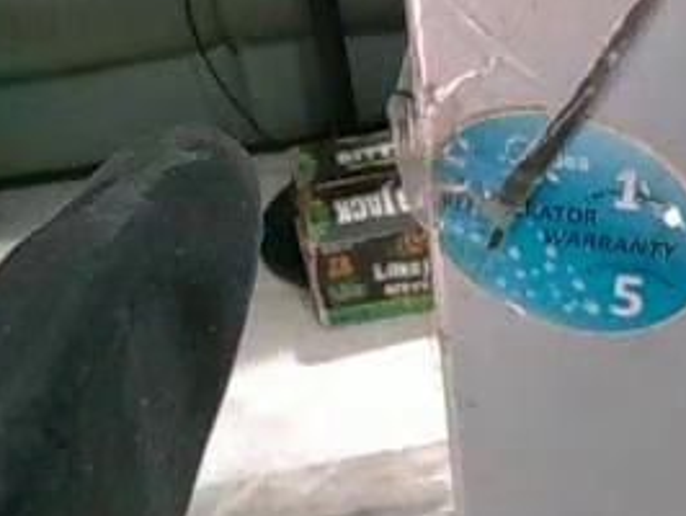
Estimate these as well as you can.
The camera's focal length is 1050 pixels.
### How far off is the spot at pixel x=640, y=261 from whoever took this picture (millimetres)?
Maybe 277 mm.

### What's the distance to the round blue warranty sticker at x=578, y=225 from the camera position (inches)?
The round blue warranty sticker at x=578, y=225 sits about 10.9 in away.

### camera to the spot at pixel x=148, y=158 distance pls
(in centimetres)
Roughly 9.4 cm from the viewpoint.

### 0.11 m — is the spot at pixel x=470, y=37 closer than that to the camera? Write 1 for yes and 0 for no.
0

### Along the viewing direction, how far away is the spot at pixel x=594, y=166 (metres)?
The spot at pixel x=594, y=166 sits about 0.264 m away.

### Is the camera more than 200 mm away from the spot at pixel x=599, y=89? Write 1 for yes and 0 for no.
1

